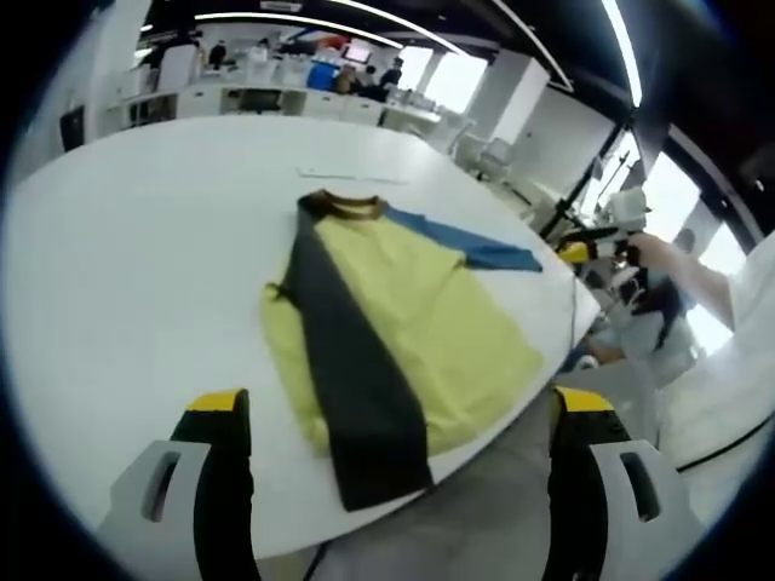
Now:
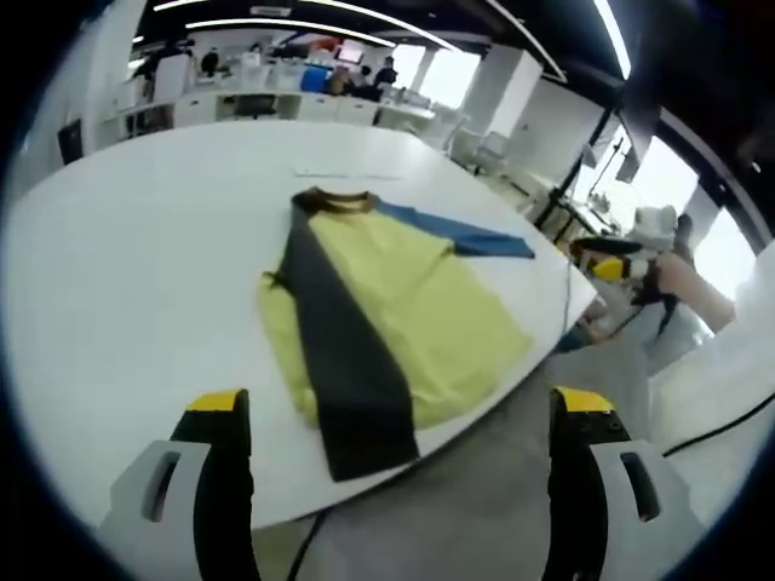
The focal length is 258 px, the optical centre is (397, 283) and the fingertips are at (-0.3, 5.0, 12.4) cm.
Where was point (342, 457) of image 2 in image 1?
[354, 487]
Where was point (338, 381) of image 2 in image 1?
[349, 407]
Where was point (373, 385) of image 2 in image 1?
[386, 411]
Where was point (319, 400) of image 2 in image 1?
[330, 429]
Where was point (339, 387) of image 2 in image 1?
[350, 414]
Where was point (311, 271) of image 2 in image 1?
[319, 280]
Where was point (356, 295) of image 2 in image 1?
[366, 310]
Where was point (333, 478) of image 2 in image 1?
[345, 508]
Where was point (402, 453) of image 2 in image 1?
[416, 480]
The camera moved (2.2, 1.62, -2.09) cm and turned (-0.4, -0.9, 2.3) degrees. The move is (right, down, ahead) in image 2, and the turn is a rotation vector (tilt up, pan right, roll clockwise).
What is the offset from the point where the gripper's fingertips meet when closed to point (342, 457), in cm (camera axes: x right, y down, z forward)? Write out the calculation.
In image 1: (354, 487)
Lens distortion: too large to triangulate
Estimated depth ≈ 18.6 cm
Right of the camera ≈ -4.9 cm
Down from the camera ≈ 15.4 cm
Offset = (right, down, depth) − fingertips = (-4.9, 15.4, 18.6) − (-0.3, 5.0, 12.4) = (-4.6, 10.4, 6.2) cm
Between the fingers? no
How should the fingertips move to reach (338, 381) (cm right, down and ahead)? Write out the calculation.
In image 1: (349, 407)
Lens distortion: too large to triangulate
Estimated depth ≈ 22.4 cm
Right of the camera ≈ -5.5 cm
Down from the camera ≈ 9.2 cm
Offset = (right, down, depth) − fingertips = (-5.5, 9.2, 22.4) − (-0.3, 5.0, 12.4) = (-5.2, 4.2, 10.0) cm
Between the fingers? no
